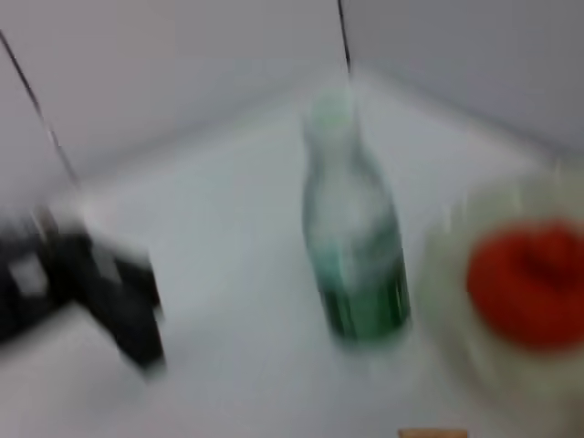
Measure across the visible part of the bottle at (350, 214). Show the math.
Physical size ≈ 5.6 cm
Opposite edges: (302, 224), (394, 206)
Size in pixels = sqrt((394 - 302)^2 + (224 - 206)^2) = 94 px
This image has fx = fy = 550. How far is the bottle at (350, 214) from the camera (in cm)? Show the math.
Depth = focal length * physical size / size in pixels = 550 * 5.6 / 94 = 32.8 cm
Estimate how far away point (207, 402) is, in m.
0.402
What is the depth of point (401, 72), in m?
0.699
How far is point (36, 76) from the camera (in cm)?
63.8
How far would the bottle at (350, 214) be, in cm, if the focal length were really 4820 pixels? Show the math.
Depth = focal length * physical size / size in pixels = 4820 * 5.6 / 94 = 287.1 cm
